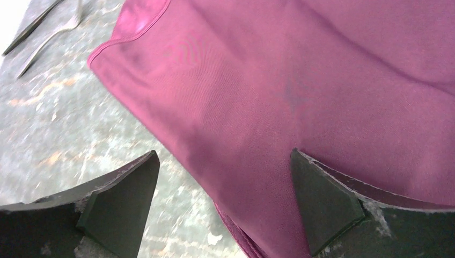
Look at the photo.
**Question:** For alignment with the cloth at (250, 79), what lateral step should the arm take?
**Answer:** right by 0.8 in

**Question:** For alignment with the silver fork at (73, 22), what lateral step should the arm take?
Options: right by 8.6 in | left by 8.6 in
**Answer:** left by 8.6 in

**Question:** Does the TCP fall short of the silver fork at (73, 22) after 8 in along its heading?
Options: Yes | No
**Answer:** Yes

